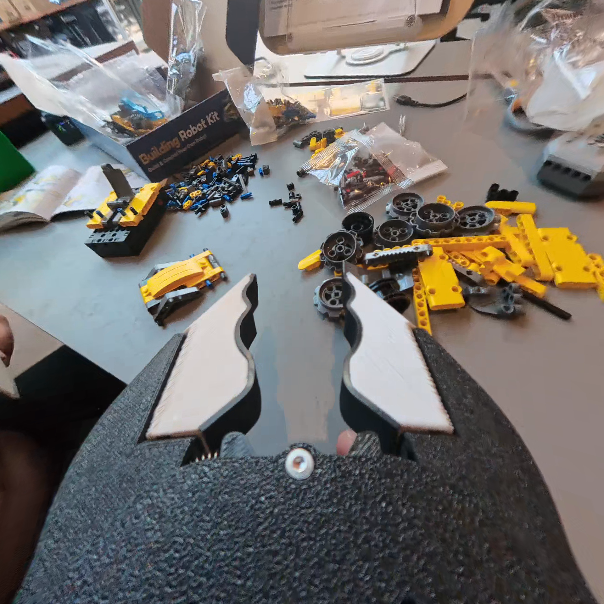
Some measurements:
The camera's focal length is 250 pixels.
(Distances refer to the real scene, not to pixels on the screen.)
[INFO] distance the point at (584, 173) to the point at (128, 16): 568.9 cm.
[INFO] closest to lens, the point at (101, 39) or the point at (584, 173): The point at (584, 173).
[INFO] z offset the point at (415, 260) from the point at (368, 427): 13.2 cm.
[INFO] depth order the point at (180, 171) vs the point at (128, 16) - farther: The point at (128, 16).
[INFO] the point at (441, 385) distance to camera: 7.3 cm.
